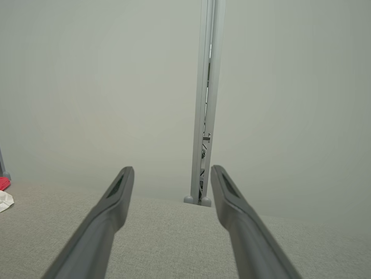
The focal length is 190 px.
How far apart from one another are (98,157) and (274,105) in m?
0.71

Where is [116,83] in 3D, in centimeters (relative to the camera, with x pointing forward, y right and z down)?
(72.0, -26.2, -21.2)

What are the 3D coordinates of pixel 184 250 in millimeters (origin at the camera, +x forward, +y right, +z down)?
(310, -2, 189)

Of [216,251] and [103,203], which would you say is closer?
[103,203]

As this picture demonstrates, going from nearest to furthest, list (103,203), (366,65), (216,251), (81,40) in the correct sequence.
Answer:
(103,203) < (216,251) < (366,65) < (81,40)

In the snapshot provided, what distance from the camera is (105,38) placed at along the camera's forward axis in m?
0.69

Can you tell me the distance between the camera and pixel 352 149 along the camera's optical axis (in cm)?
64.0

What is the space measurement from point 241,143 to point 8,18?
105.6 centimetres

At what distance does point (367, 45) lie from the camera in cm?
58.3

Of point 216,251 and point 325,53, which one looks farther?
point 325,53

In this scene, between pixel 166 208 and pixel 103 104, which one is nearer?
pixel 166 208

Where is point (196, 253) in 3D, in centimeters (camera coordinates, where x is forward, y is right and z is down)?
(30.6, 1.8, 19.1)

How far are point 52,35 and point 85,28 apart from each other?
0.15 metres

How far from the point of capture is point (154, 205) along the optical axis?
18.21 inches

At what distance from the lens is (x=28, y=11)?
0.71m

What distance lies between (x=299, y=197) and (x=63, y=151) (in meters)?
0.98

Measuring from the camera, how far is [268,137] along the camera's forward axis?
68.4 centimetres

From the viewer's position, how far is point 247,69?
0.66m

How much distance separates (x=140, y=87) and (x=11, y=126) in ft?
2.23

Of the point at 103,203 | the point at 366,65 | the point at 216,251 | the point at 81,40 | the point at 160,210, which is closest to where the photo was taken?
the point at 103,203

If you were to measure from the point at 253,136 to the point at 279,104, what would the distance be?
0.424ft

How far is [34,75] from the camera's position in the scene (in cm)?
76.0

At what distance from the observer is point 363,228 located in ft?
2.21
